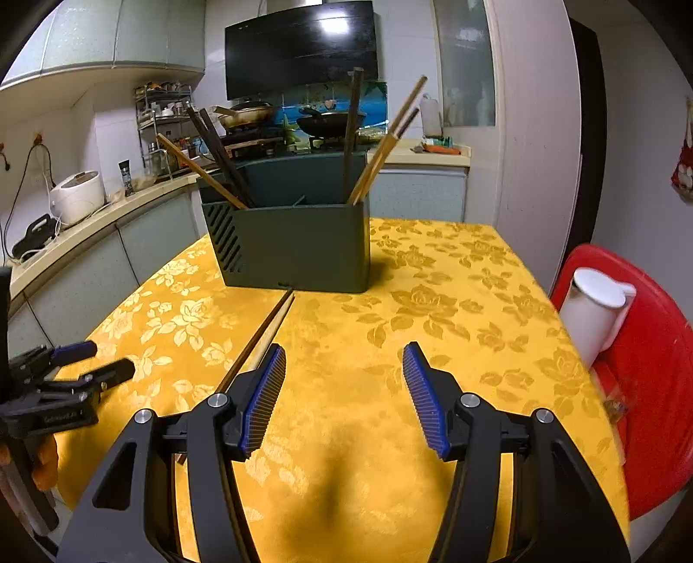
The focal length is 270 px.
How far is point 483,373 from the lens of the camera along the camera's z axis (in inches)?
8.35

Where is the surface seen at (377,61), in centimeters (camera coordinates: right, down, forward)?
(16.3, -112.1, 98.6)

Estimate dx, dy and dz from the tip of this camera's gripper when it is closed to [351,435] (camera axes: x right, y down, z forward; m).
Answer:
(0.004, 0.077, 0.047)

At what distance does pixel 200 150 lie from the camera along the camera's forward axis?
1158 millimetres

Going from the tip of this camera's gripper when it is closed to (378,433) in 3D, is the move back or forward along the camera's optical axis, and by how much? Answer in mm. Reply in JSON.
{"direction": "forward", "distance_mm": 47}

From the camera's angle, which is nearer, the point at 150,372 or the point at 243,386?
the point at 243,386

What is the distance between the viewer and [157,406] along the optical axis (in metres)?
0.190

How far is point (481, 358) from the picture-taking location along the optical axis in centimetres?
22.7

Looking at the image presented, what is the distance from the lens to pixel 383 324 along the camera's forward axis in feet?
0.927

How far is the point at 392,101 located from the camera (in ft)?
3.938

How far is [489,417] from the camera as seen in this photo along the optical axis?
6.6cm

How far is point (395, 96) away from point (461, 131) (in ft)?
1.720

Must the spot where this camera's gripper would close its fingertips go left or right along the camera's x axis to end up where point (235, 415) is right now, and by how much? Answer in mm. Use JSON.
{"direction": "left", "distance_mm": 36}

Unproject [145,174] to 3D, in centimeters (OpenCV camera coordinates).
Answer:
(-107.3, -59.3, 105.1)

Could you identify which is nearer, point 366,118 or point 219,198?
point 219,198

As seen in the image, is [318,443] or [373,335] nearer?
[318,443]

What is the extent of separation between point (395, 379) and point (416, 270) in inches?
7.63

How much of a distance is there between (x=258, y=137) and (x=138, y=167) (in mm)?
732

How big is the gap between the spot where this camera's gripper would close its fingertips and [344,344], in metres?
0.134

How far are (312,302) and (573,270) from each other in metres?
0.650

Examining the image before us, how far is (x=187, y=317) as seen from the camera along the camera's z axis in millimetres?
308

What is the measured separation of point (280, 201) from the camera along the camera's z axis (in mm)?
326

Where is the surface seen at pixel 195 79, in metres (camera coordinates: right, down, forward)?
(-0.952, -1.315, 1.122)

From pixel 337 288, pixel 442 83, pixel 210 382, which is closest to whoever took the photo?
pixel 210 382

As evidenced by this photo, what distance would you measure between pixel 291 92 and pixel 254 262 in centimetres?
140.1

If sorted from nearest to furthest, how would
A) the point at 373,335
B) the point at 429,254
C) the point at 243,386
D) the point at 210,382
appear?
the point at 243,386
the point at 210,382
the point at 373,335
the point at 429,254

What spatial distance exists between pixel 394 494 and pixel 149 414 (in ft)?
0.504
